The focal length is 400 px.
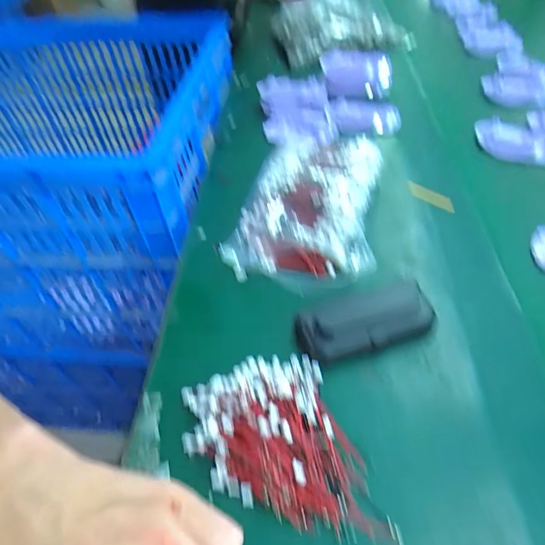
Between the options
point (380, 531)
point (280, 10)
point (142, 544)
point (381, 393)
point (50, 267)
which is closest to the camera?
point (142, 544)

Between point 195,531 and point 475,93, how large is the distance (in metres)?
0.618

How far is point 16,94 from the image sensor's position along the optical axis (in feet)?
2.662

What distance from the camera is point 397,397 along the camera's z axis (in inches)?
11.44

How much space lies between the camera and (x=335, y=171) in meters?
0.399

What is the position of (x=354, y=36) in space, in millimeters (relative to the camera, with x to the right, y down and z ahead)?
(137, -394, 659)

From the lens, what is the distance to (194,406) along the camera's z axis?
289mm

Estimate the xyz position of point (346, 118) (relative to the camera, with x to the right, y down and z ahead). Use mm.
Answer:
(99, -206, 530)

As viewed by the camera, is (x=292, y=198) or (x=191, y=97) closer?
(x=292, y=198)

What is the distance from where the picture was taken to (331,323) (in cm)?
30.6

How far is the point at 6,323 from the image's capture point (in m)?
0.627

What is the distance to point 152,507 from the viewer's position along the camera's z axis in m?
0.175

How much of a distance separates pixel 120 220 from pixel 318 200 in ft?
0.776

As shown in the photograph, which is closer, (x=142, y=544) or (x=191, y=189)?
(x=142, y=544)

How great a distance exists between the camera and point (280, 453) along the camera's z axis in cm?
26.1

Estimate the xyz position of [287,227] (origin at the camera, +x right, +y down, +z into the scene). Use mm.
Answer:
(14, -41, 369)

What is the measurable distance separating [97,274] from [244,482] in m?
0.389

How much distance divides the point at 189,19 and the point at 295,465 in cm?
68.0

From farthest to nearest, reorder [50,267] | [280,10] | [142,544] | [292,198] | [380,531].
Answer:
[280,10] → [50,267] → [292,198] → [380,531] → [142,544]

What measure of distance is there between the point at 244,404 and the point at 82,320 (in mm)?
456

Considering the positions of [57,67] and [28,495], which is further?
[57,67]

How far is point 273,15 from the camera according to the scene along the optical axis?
725 millimetres

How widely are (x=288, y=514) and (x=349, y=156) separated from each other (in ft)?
1.055
